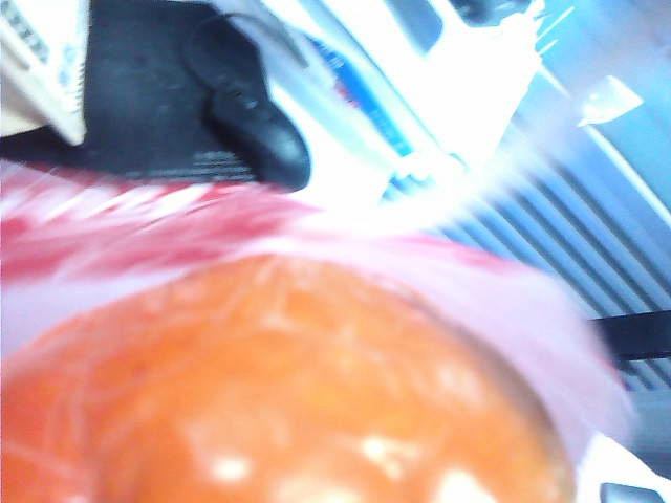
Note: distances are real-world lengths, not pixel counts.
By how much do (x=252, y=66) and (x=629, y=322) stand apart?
434 mm

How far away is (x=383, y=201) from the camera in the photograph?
568 mm

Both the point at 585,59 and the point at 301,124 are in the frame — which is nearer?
the point at 301,124

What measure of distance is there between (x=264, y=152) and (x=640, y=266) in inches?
30.30

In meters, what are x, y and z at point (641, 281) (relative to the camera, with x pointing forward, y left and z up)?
(0.911, -0.564, -0.055)

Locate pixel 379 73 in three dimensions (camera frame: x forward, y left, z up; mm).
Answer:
(469, -34, 176)

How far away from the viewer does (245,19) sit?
1.624 feet

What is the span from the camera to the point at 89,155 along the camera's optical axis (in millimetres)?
392

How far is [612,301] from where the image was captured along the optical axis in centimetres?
98.5

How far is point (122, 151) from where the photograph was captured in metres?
0.407

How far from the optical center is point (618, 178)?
0.787 metres

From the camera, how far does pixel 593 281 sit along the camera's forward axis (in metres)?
0.970

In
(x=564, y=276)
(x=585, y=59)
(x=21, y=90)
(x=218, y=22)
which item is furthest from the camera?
(x=564, y=276)

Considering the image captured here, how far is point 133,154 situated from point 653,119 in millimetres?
715

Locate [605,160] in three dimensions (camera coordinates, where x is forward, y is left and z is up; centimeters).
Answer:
(77.5, -42.2, 14.9)

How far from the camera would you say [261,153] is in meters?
0.451

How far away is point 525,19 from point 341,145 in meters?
0.224

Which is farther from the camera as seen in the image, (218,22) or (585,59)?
(585,59)

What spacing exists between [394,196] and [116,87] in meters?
0.318

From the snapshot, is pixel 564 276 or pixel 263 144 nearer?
pixel 263 144

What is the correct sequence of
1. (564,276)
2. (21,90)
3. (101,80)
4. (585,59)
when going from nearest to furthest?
(21,90)
(101,80)
(585,59)
(564,276)

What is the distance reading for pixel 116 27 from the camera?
434 mm

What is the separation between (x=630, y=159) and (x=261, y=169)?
0.621m
